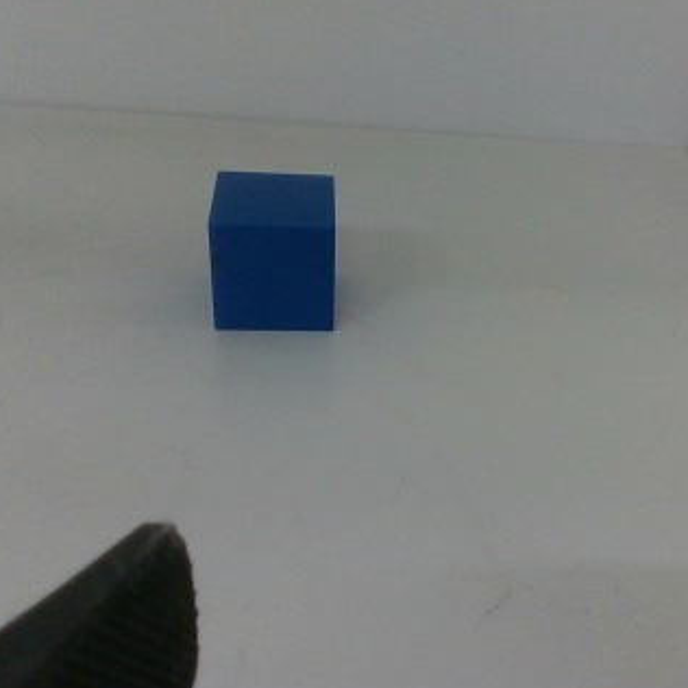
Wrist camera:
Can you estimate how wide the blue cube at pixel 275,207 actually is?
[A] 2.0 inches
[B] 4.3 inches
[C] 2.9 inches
A
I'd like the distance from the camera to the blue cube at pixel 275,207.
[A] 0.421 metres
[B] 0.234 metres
A
